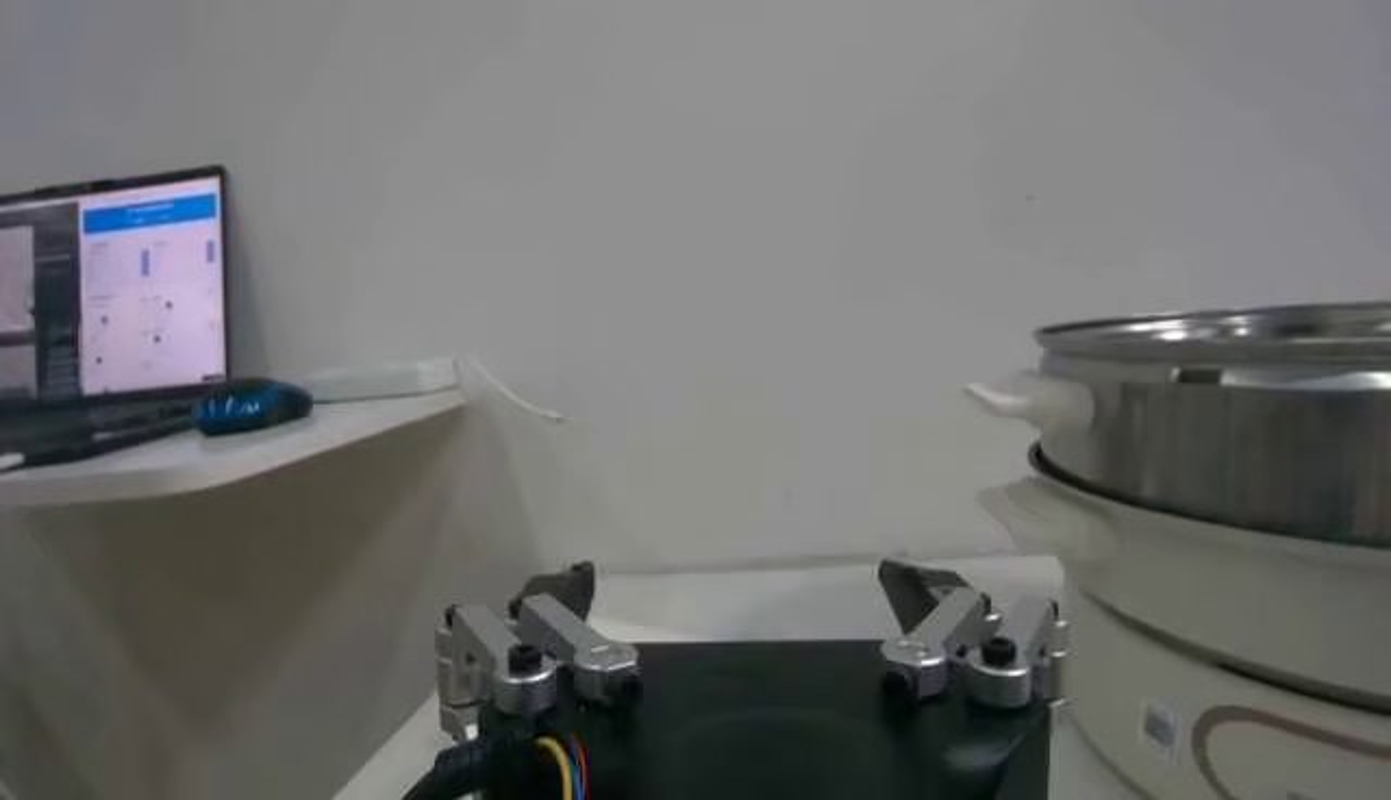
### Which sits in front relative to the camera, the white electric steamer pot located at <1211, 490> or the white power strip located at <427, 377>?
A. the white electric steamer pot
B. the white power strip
A

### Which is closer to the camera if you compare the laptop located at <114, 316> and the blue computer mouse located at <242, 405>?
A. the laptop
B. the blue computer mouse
B

